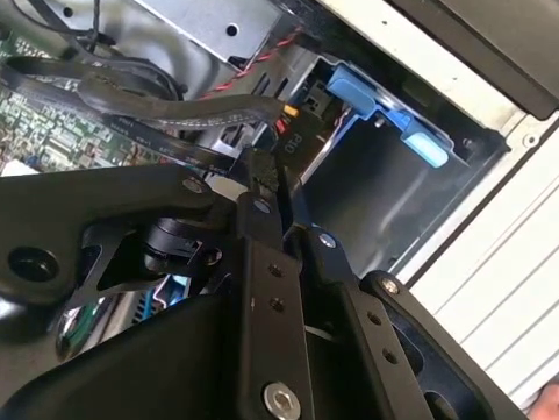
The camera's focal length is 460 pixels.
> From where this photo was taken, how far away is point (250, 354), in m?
Its depth is about 0.070 meters.
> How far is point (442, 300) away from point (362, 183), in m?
Best guess: 0.190 meters.
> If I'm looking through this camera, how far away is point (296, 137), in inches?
Approximately 6.4 inches.
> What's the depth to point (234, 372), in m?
Around 0.068 meters.
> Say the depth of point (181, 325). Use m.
The camera is 0.079 meters from point (181, 325).
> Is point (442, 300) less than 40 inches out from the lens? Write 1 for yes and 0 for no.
1
